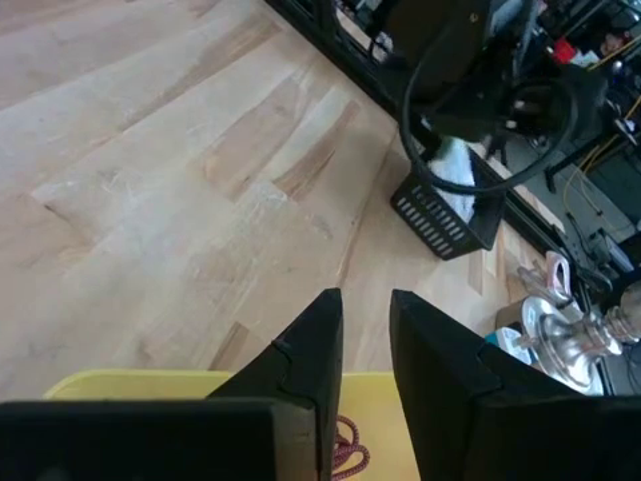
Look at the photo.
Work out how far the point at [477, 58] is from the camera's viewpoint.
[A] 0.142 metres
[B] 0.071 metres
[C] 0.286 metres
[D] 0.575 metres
C
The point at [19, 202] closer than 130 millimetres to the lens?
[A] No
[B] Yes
A
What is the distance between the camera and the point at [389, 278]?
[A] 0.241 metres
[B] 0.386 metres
B
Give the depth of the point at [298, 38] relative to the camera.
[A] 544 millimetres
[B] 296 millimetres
A
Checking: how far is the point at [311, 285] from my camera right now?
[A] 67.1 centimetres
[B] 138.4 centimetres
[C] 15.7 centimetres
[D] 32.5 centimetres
D
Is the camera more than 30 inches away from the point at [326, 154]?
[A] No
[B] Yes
A
